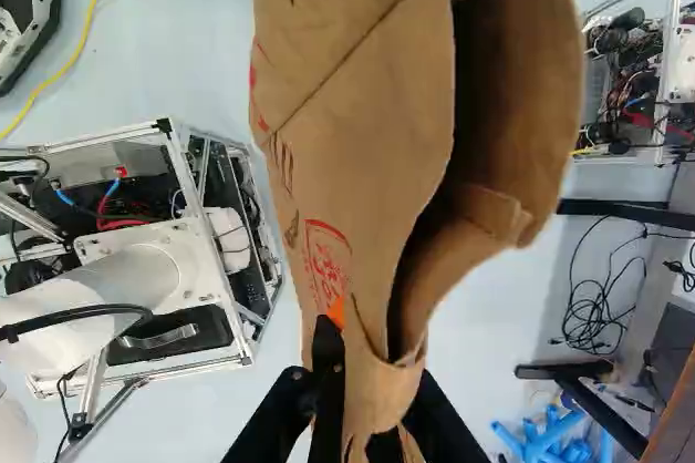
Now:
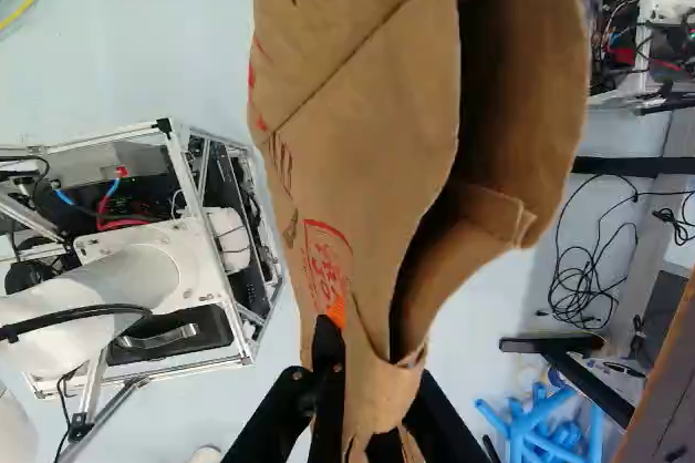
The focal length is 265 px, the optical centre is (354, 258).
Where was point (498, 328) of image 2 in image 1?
[514, 355]
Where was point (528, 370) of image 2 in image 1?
[542, 395]
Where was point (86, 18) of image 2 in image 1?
[130, 81]
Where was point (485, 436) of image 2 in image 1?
[500, 455]
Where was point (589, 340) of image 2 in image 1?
[599, 365]
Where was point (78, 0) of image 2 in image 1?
[120, 63]
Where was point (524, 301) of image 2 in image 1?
[539, 331]
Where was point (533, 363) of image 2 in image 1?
[547, 389]
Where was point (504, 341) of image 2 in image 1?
[519, 368]
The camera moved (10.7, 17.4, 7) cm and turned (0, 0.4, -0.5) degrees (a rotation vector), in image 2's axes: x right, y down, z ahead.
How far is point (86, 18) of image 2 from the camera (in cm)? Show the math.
Match in image 1: (130, 81)
Lens distortion: too large to triangulate
Depth ≈ 81.1 cm
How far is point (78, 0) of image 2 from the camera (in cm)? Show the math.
Match in image 1: (120, 63)
Lens distortion: too large to triangulate
Depth ≈ 79.1 cm
